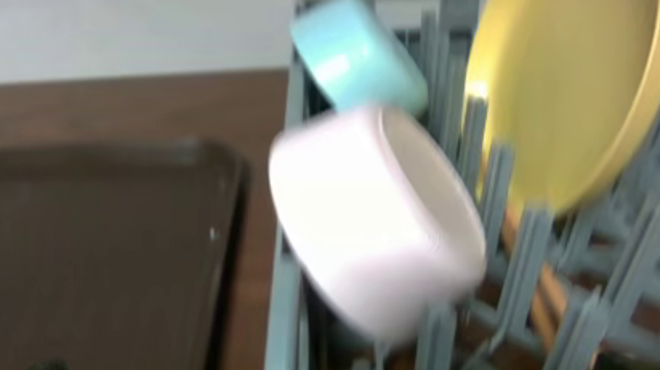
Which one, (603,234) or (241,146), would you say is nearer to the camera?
(603,234)

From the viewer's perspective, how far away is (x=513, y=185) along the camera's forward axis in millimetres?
325

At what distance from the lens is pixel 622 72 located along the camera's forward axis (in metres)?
0.26

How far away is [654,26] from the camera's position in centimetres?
23.2

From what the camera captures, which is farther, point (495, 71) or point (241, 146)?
point (241, 146)

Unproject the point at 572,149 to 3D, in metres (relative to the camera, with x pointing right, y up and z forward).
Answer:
(0.134, 0.019, 0.291)

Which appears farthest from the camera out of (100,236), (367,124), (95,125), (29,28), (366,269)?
(29,28)

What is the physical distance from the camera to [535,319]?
254mm

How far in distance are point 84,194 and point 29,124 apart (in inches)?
6.40

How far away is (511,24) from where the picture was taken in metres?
0.36

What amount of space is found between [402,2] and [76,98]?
13.84 inches

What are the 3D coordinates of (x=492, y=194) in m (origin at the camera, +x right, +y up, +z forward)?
(0.089, -0.006, 0.287)

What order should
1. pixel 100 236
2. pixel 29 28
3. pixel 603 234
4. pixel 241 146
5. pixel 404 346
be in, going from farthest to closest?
pixel 29 28, pixel 241 146, pixel 100 236, pixel 603 234, pixel 404 346

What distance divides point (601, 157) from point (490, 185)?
0.06m

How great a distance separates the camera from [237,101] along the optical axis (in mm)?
530

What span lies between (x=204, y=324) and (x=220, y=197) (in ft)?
0.40

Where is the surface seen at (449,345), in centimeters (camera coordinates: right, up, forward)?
(4.4, -5.9, 18.8)

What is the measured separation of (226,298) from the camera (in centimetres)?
31.1

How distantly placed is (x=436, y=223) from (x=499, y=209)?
9.5cm

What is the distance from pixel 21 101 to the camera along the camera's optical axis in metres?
0.55

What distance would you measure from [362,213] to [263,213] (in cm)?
18.6

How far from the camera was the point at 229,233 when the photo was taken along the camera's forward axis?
0.35 metres
